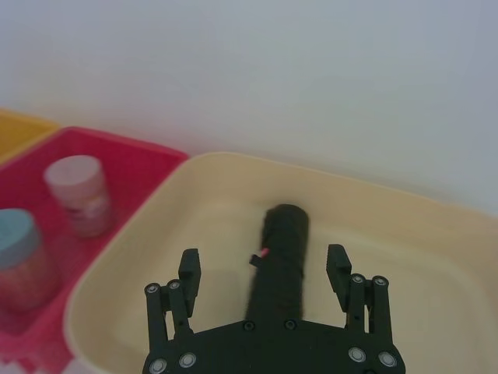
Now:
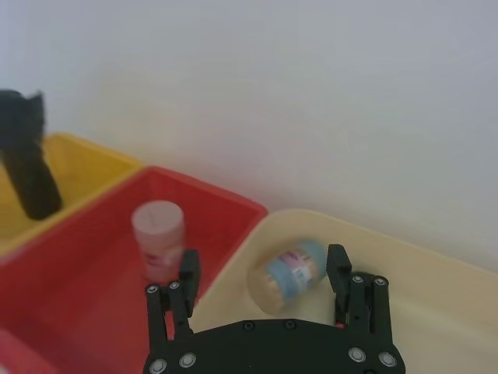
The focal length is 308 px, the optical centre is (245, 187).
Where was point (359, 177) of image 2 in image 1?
[255, 121]
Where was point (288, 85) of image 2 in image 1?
[177, 40]
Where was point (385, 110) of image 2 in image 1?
[262, 54]
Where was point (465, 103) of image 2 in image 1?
[321, 39]
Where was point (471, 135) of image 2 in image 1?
[332, 68]
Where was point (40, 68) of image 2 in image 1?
out of view
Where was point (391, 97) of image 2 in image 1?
[265, 41]
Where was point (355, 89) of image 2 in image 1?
[234, 38]
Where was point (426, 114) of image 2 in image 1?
[294, 54]
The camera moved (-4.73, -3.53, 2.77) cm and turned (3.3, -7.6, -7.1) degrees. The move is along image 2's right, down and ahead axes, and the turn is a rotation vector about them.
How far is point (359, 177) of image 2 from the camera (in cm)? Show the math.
Match in image 1: (255, 121)
Lens distortion: small
With the camera's turn undone = (255, 121) rotated by (-3.3, 7.6, 7.1) degrees = (303, 143)
Shift in x = 303 - 359 = -56 px
Pixels from centre = 303 - 245 = 58 px
Depth = (focal length * move right - pixels from centre * move ahead) / shift = (308 * (-4.73) - 58 * 2.77) / (-56) = (-1456.84 - 160.66) / (-56) = -1617.5 / (-56) = 28.9 cm
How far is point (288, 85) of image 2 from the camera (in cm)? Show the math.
Match in image 1: (177, 40)
Lens distortion: small
With the camera's turn undone = (177, 40) rotated by (-3.3, 7.6, 7.1) degrees = (237, 59)
Shift in x = 237 - 288 = -51 px
Pixels from centre = 237 - 245 = -8 px
Depth = (focal length * move right - pixels from centre * move ahead) / shift = (308 * (-4.73) - (-8) * 2.77) / (-51) = (-1456.84 - (-22.16)) / (-51) = -1434.68 / (-51) = 28.1 cm
